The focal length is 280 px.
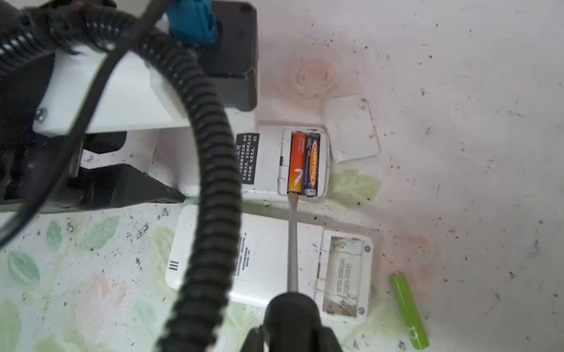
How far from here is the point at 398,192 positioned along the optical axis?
20.3cm

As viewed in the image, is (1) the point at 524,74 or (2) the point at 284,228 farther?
(1) the point at 524,74

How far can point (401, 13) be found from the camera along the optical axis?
0.242 metres

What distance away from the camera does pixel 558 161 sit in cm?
19.4

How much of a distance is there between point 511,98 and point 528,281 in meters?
0.125

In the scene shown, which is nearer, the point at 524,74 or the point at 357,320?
the point at 357,320

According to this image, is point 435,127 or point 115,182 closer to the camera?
point 115,182

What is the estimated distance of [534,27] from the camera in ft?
0.731

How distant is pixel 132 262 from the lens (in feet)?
0.708

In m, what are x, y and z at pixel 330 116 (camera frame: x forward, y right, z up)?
(0.225, 0.039, 0.044)

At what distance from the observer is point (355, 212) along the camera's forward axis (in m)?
0.203

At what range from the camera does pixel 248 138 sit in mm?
212

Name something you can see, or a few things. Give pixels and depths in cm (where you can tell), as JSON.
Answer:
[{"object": "orange battery", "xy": [296, 163], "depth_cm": 20.1}, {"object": "screwdriver", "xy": [292, 238]}]

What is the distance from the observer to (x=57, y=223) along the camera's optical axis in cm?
23.3

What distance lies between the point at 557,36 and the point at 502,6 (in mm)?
47

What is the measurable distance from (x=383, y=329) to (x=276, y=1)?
267 millimetres

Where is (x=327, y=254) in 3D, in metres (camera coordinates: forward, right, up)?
(0.185, 0.030, -0.050)

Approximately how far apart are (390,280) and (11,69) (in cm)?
21.5
